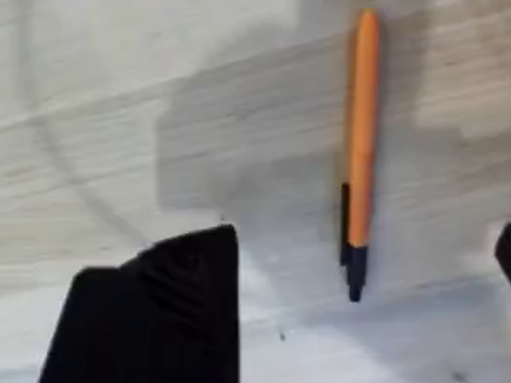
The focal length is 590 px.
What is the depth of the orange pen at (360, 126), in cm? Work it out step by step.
Physical size ≈ 14.6 cm
Edges: (350, 299), (368, 10)
Apparent size = √((368 − 350)² + (299 − 10)²) = 290 px
Distance from the camera = focal length × physical size ÷ apparent size = 590 × 14.6 ÷ 290 = 29.7 cm
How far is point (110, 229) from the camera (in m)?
0.314
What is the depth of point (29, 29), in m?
0.279
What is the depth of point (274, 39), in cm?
27.3
